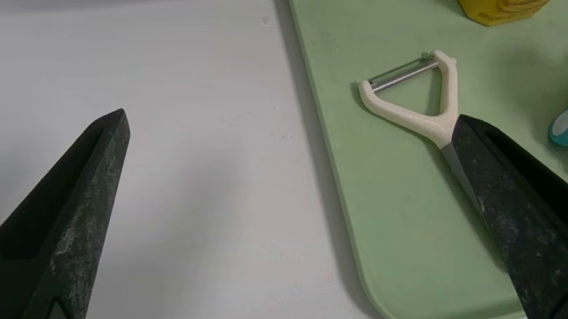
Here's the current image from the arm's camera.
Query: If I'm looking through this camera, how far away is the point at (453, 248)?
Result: About 24.9cm.
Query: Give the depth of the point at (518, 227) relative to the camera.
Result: 9.6cm.
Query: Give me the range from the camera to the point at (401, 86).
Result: 28.0cm or so.
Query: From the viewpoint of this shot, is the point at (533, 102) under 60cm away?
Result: yes
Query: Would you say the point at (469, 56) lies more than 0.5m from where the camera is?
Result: no
